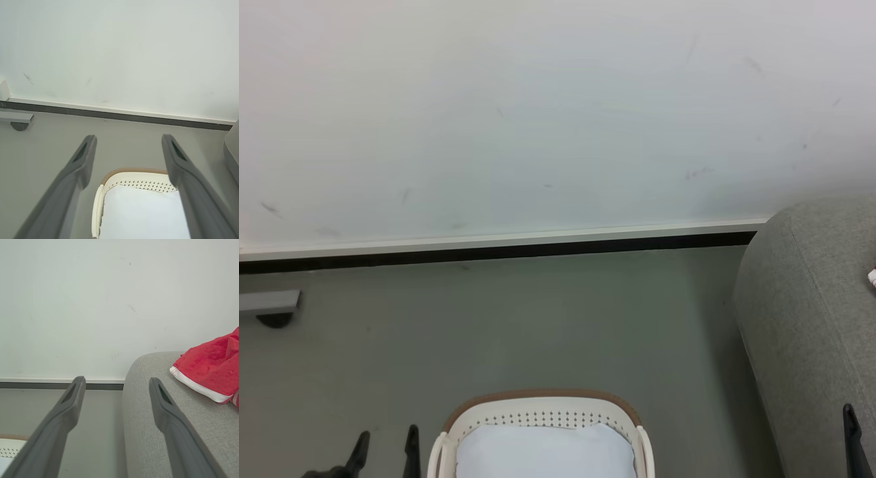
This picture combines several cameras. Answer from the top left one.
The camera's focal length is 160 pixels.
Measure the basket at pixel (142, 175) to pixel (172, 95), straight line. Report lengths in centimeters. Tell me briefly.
Just about 46 centimetres.
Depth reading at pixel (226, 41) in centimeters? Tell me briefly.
Maybe 62 centimetres.
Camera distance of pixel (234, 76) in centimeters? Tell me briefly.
Approximately 71 centimetres.
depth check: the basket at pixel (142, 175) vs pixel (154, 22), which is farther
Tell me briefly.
Pixel (154, 22) is the more distant one.
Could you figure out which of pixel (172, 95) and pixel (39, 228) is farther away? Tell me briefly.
Pixel (172, 95), it's more distant.
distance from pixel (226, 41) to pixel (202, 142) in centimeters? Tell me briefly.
It's about 46 centimetres.
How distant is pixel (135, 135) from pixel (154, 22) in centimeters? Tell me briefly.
roughly 48 centimetres
